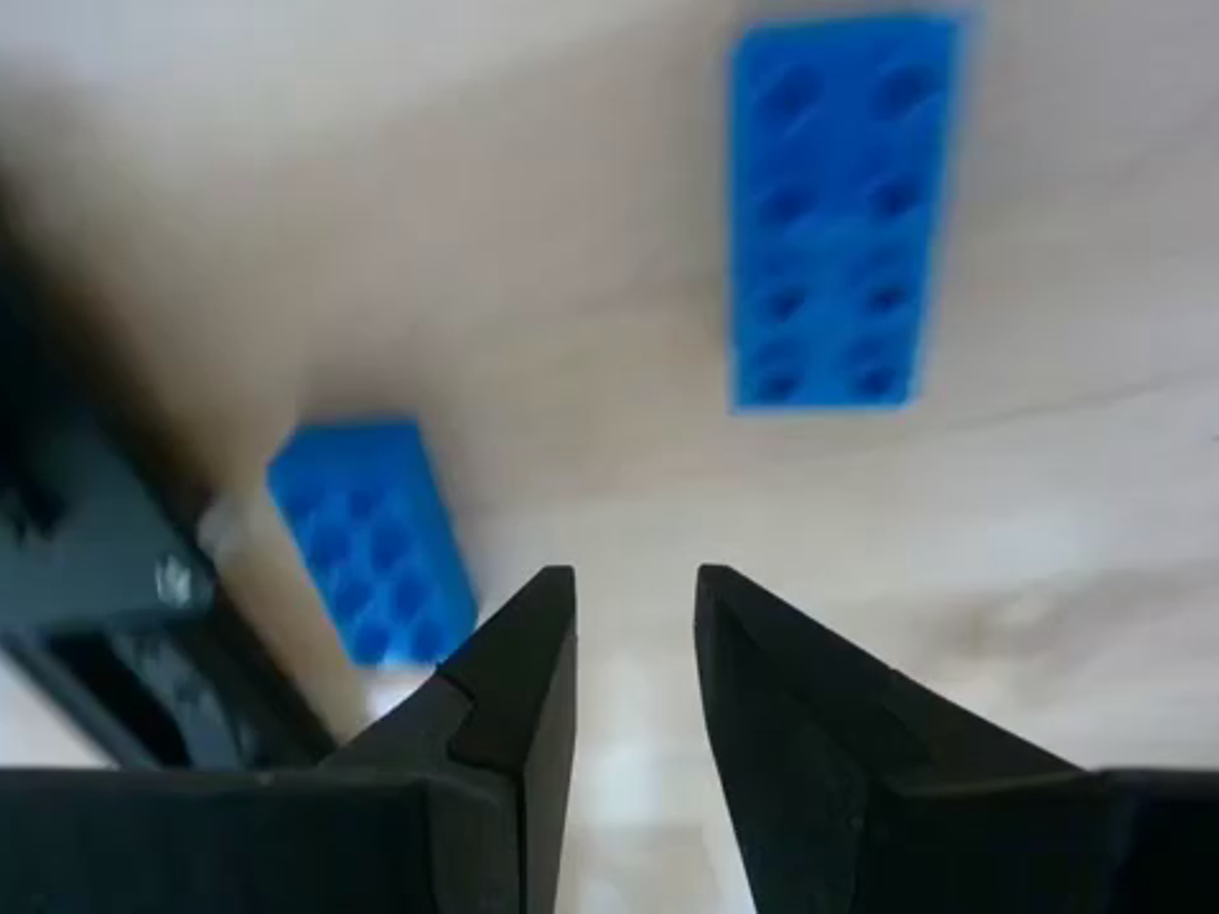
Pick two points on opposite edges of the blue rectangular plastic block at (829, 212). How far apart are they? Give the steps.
True size ≈ 3.2 cm
Endpoints: (731, 212), (937, 212)
Size in the image = 937 − 731 = 206 px
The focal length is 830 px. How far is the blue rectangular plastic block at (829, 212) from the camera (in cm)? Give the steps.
Distance from the camera = focal length × true size ÷ size in the image = 830 × 3.2 ÷ 206 = 12.9 cm
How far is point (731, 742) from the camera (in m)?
0.091
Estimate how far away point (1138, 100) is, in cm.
13.0
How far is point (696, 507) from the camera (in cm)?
20.4
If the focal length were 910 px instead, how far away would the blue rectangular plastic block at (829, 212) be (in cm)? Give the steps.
Distance from the camera = focal length × true size ÷ size in the image = 910 × 3.2 ÷ 206 = 14.1 cm
